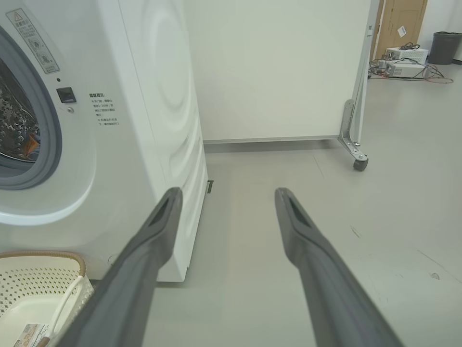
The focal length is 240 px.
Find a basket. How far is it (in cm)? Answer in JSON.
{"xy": [25, 292], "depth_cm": 52.5}
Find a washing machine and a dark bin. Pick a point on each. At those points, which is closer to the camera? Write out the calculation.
Washing machine: pixel (57, 136), depth: about 34.9 cm
Dark bin: pixel (447, 40), depth: about 201.8 cm
Compare the depths: 34.9 < 201.8
Closer: washing machine
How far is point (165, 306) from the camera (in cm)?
50.5
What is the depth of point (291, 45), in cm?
77.7
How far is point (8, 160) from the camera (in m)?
0.46
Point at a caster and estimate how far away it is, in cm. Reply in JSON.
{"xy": [359, 164], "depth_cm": 84.3}
